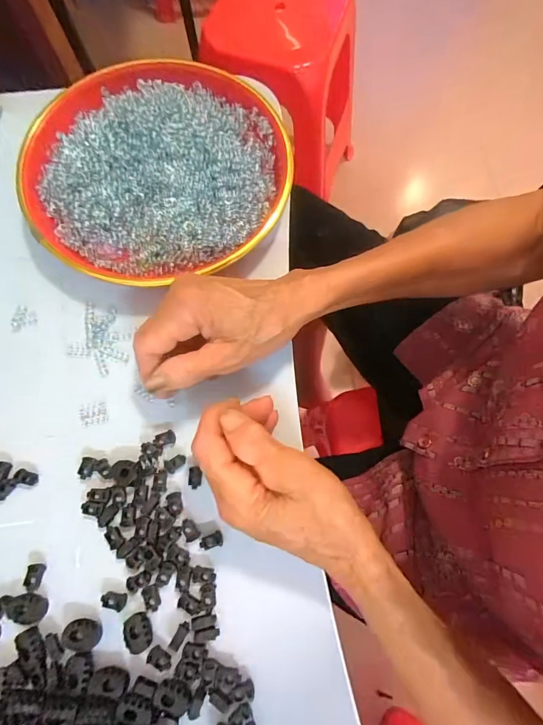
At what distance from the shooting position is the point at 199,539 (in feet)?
0.860

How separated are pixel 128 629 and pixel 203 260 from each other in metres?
0.268

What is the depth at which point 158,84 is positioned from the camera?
328 millimetres

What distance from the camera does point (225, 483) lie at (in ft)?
0.710

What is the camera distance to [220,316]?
9.72 inches

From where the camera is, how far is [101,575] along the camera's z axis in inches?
10.21

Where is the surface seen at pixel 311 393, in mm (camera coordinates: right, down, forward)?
(74, 56, 669)

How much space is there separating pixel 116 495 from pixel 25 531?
0.066 m

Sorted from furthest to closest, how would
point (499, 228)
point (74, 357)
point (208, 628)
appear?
1. point (74, 357)
2. point (499, 228)
3. point (208, 628)

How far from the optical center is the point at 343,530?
207mm

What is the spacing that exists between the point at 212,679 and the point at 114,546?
0.104 metres

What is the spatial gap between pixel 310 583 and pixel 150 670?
11.0cm

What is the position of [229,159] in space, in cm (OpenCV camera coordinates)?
(-3.3, -16.7, 32.3)

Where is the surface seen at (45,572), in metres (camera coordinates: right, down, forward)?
(-0.149, 0.141, 0.262)

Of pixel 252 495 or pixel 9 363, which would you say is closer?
pixel 252 495

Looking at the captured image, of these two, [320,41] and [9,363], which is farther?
[320,41]

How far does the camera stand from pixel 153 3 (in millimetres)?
1864

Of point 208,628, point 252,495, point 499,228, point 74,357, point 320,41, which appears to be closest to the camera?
point 252,495

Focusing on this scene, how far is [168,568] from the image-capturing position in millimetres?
256

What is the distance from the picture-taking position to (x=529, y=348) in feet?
0.865

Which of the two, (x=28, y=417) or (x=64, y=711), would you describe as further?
(x=28, y=417)

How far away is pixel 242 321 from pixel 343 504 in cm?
12.7

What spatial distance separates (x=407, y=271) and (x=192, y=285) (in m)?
0.157
